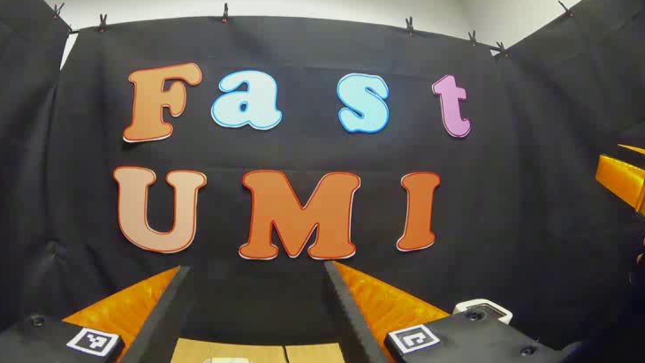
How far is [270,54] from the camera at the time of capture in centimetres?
86.8

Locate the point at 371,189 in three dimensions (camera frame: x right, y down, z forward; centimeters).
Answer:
(15.0, 3.0, 85.0)

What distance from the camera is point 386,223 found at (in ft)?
2.829

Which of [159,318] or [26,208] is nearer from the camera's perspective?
[159,318]

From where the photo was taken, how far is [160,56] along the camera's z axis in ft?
2.575

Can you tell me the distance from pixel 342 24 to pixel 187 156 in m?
0.825

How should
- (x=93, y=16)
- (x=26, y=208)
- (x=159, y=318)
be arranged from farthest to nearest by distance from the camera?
(x=93, y=16), (x=26, y=208), (x=159, y=318)

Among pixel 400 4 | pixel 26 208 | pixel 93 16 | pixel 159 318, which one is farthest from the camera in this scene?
pixel 400 4

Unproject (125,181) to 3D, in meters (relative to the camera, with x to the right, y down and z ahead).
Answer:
(-0.587, 0.020, 0.706)

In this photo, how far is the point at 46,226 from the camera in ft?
1.864

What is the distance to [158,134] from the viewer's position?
752mm

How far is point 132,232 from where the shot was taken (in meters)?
0.703

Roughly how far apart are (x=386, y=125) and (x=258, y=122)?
0.412m

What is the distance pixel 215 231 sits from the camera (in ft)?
2.476

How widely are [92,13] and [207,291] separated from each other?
2.685 m

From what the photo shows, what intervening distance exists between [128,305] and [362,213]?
776mm

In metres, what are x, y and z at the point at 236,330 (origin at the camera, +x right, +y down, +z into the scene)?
(-0.242, 0.585, 0.800)

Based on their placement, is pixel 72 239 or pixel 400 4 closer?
pixel 72 239

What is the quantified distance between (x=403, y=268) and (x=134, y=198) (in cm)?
88.7

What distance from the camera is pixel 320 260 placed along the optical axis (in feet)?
2.719

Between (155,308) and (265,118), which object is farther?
(265,118)

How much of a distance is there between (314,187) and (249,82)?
0.430 metres

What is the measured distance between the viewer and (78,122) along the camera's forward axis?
667 millimetres
